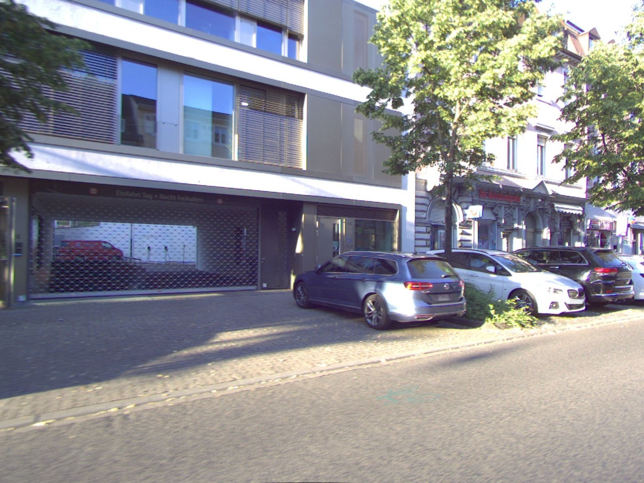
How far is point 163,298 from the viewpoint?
10.6 m

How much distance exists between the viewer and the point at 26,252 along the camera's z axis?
9.99 meters

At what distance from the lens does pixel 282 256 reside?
14804 millimetres

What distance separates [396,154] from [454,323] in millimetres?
4999

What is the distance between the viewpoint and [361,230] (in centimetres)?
3935

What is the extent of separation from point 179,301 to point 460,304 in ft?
22.4

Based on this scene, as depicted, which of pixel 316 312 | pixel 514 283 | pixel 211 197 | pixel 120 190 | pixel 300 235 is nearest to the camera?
pixel 316 312

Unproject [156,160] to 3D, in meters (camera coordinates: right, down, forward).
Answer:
(-4.60, -2.15, 10.89)

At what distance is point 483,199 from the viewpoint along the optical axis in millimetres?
18889

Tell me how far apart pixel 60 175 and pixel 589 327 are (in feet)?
40.9

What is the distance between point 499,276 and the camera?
10336 millimetres

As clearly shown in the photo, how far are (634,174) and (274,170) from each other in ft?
44.8

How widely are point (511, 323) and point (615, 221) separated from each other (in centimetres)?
2212

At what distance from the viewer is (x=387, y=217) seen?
15621 millimetres

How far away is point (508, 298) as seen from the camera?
8.82 m

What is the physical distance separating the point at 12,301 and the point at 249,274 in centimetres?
769

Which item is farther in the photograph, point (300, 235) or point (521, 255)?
point (300, 235)

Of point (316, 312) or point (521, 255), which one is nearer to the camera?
point (316, 312)

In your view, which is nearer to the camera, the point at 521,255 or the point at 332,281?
the point at 332,281

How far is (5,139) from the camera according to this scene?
5.44m

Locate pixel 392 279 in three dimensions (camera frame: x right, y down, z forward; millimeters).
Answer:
(1305, 685, 7398)

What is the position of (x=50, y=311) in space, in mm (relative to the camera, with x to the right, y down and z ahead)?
(-5859, 1461, 8392)

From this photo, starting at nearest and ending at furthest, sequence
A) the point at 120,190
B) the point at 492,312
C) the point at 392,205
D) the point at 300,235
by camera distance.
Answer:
1. the point at 492,312
2. the point at 120,190
3. the point at 300,235
4. the point at 392,205
